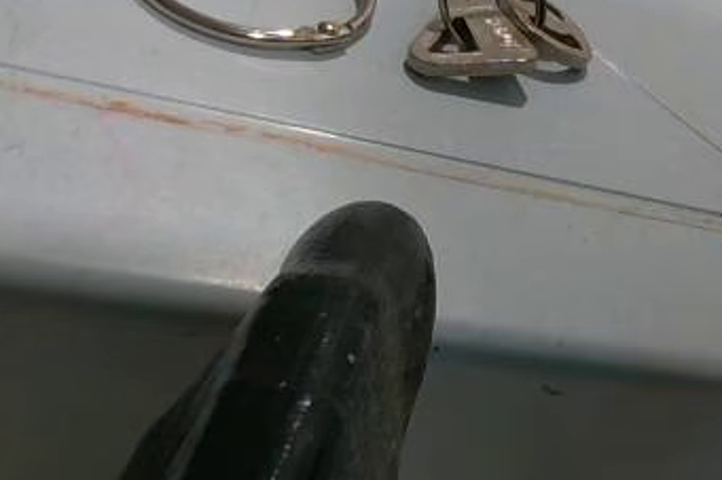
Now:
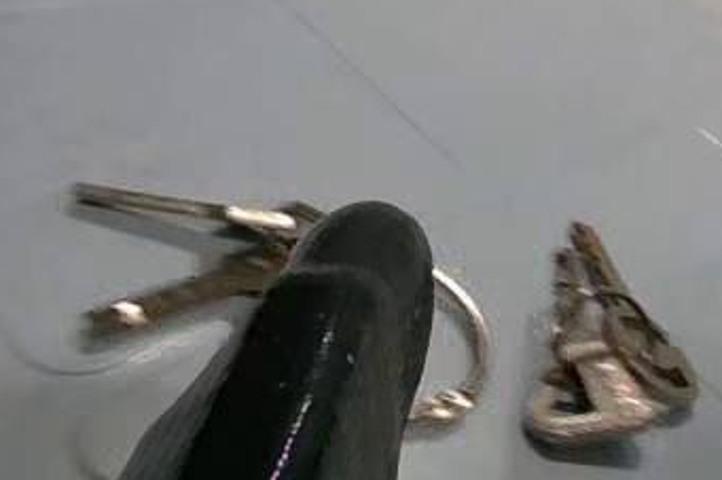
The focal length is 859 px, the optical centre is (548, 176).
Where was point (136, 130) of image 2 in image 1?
out of view
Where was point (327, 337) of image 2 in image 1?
on the gripper
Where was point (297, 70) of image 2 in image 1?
out of view
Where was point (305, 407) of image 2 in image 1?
on the gripper
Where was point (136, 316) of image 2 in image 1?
out of view
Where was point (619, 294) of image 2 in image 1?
out of view
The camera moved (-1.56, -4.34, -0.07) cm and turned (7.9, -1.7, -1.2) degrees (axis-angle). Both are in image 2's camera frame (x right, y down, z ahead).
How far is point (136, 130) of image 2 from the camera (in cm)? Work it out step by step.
In image 1: out of view, so can't triangulate
Depth ≈ 17.9 cm
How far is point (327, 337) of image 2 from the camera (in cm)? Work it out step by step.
In image 1: it moves with the camera, so can't triangulate
Depth ≈ 6.8 cm
